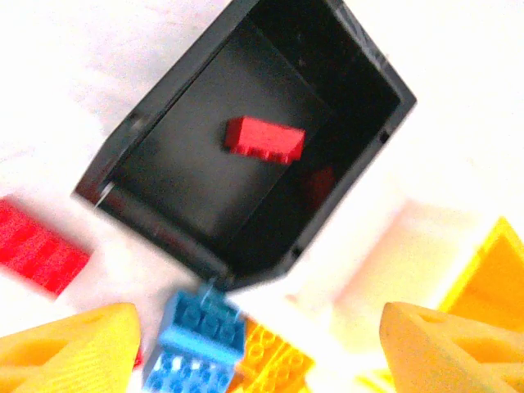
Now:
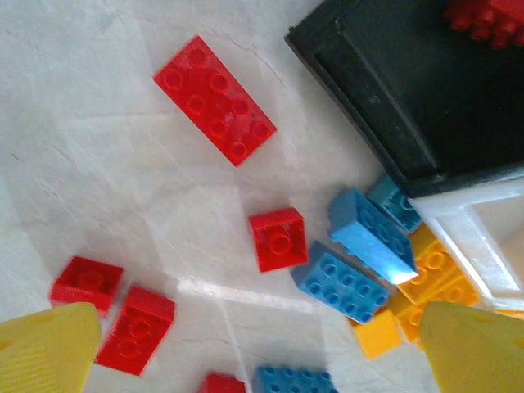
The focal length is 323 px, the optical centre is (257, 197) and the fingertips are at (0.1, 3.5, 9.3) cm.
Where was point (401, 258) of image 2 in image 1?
[230, 344]
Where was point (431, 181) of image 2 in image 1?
[226, 283]
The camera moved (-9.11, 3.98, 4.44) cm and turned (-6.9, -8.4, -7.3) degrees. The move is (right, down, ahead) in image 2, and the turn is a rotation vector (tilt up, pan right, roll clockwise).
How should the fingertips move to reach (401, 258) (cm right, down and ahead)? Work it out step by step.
Match in image 1: (230, 344)
Lens distortion: small
Without the rotation = (230, 344) rotated by (6.9, 8.4, 7.3) degrees = (262, 297)
Parallax in x = 262 - 401 = -139 px
Pixels from centre = 262 - 257 = 5 px
Depth = (focal length * move right - pixels from centre * move ahead) / parallax = (323 * (-9.11) - 5 * 4.44) / (-139) = (-2942.53 - 22.2) / (-139) = -2964.73 / (-139) = 21.3 cm
Right of the camera = (x - centre x) * depth / focal length = (401 - 257) * 21.3 / 323 = 9.5 cm
Down from the camera = (y - centre y) * depth / focal length = (258 - 197) * 21.3 / 323 = 4.0 cm
Offset = (right, down, depth) - fingertips = (9.5, 4.0, 21.3) - (0.1, 3.5, 9.3) = (9.4, 0.5, 12.0) cm
Between the fingers? no
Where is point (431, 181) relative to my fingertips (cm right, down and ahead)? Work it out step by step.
Match in image 1: (226, 283)
Lens distortion: small
Without the rotation = (226, 283) rotated by (6.9, 8.4, 7.3) degrees = (266, 241)
Parallax in x = 266 - 431 = -165 px
Pixels from centre = 266 - 257 = 9 px
Depth = (focal length * move right - pixels from centre * move ahead) / parallax = (323 * (-9.11) - 9 * 4.44) / (-165) = (-2942.53 - 39.96) / (-165) = -2982.49 / (-165) = 18.1 cm
Right of the camera = (x - centre x) * depth / focal length = (431 - 257) * 18.1 / 323 = 9.8 cm
Down from the camera = (y - centre y) * depth / focal length = (181 - 197) * 18.1 / 323 = -0.9 cm
Offset = (right, down, depth) - fingertips = (9.8, -0.9, 18.1) - (0.1, 3.5, 9.3) = (9.7, -4.4, 8.8) cm
Between the fingers? no
